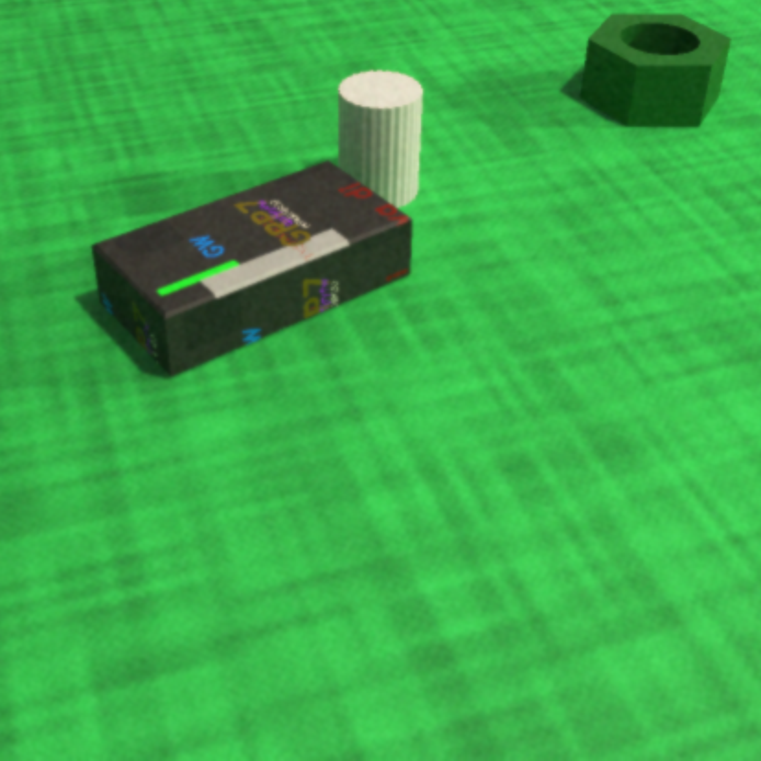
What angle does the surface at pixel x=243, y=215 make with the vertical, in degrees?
90°
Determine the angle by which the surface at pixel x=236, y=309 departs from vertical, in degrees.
0°
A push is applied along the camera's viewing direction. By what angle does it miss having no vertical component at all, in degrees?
40°
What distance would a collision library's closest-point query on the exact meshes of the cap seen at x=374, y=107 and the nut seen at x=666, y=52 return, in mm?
74mm
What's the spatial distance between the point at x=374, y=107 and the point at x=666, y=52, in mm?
125mm
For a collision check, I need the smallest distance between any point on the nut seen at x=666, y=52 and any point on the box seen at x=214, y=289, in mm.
103mm
